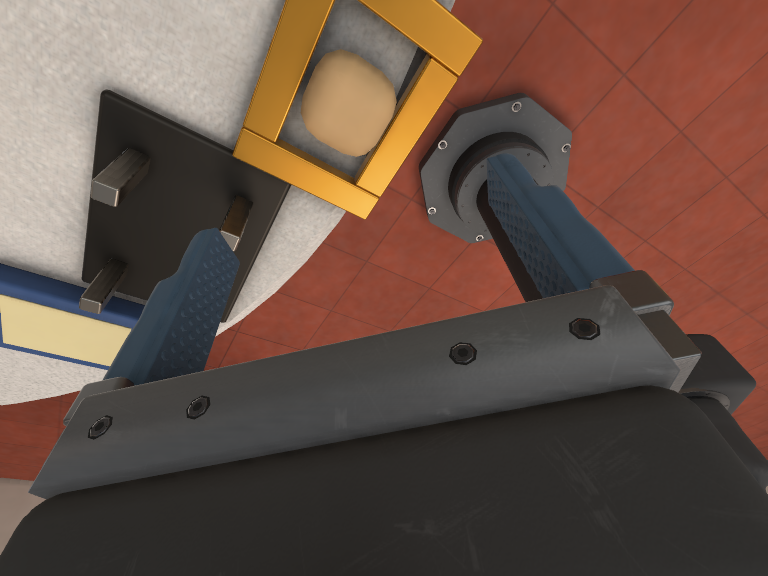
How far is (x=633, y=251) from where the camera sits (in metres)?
1.44

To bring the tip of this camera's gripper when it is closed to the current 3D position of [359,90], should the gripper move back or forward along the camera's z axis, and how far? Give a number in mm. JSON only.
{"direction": "forward", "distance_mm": 80}

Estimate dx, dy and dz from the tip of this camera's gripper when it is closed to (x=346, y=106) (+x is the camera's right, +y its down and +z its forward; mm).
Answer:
(-12, -87, 84)

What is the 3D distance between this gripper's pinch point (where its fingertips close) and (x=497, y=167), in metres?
0.06

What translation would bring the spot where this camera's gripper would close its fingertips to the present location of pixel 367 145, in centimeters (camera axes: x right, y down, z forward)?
(0.1, -7.0, 10.7)

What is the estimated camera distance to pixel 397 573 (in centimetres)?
4.3

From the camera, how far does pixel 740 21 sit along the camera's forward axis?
0.93 m

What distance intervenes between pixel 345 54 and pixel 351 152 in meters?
0.06

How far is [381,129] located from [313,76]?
5.5 centimetres

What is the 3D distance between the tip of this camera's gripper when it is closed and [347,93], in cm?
12.3

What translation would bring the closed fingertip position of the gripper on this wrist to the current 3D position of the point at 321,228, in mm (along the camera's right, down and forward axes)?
(-47, -27, 199)

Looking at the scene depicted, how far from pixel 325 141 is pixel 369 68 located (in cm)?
5.5

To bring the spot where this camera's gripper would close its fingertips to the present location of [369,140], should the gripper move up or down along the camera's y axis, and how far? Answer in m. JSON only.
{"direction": "up", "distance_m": 0.072}

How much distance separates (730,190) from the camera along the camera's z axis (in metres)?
1.28

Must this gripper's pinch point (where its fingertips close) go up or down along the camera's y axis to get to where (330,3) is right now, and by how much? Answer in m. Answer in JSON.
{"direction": "up", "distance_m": 0.144}

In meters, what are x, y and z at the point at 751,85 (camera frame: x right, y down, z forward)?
(1.052, -0.580, 1.041)

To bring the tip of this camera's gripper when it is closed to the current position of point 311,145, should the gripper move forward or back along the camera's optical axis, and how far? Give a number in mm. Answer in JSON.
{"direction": "forward", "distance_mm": 144}

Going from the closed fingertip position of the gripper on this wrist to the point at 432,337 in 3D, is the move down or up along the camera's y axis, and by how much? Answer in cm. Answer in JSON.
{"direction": "down", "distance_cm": 4.0}

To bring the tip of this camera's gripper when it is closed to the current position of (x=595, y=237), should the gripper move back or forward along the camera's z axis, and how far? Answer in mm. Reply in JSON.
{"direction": "back", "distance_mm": 57}

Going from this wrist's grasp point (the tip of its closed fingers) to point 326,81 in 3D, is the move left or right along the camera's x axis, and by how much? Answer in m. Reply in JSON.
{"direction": "left", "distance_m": 0.023}
